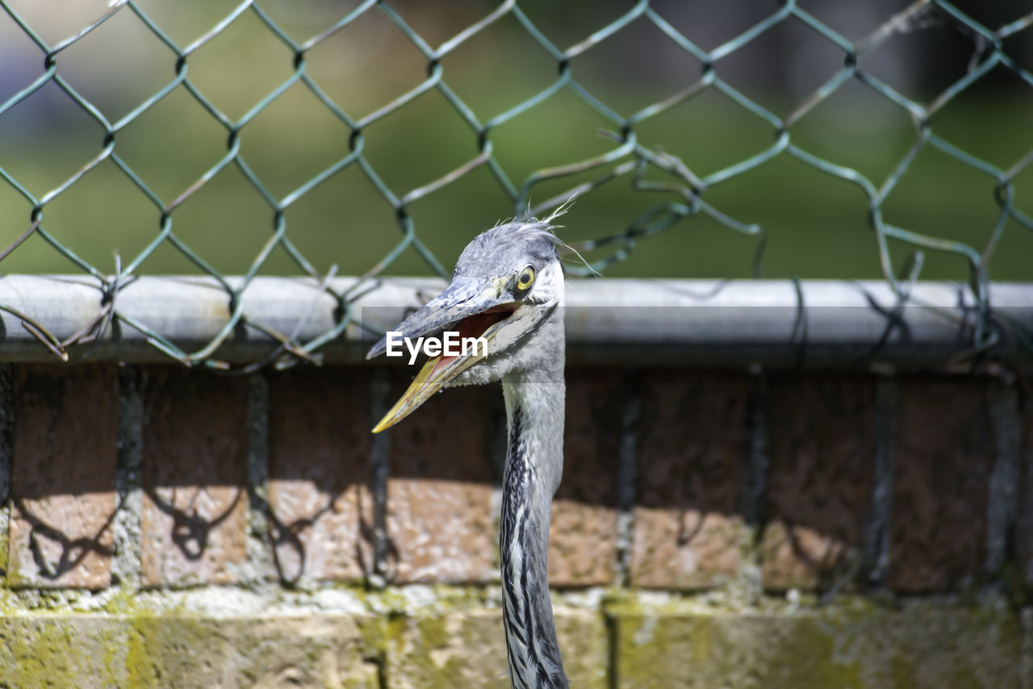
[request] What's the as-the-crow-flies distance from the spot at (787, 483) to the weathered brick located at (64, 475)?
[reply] approx. 35.8 cm
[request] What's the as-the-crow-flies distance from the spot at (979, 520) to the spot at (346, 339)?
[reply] approx. 34.0 cm
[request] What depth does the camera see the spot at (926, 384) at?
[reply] approx. 80.2 cm
